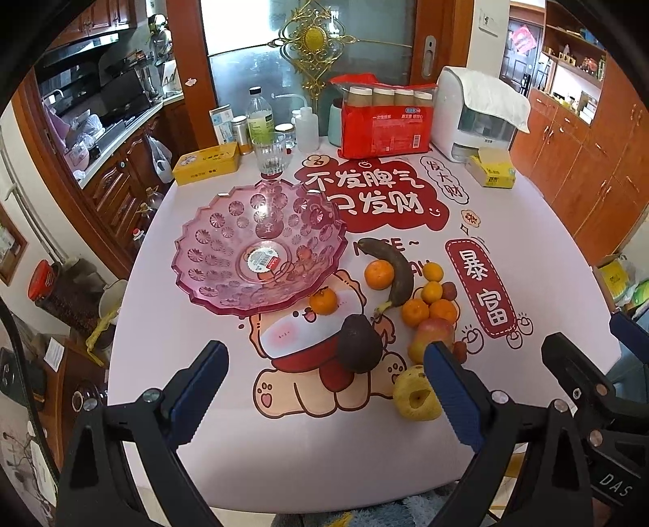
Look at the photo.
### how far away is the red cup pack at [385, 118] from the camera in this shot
It's roughly 520 millimetres from the lens.

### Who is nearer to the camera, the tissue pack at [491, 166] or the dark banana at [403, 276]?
The dark banana is in front.

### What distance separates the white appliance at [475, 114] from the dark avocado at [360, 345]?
About 663 millimetres apart.

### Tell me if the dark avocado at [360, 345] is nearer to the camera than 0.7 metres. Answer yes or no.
yes

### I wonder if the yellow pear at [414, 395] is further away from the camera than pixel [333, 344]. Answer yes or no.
no

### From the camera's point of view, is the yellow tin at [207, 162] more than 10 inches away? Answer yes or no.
yes

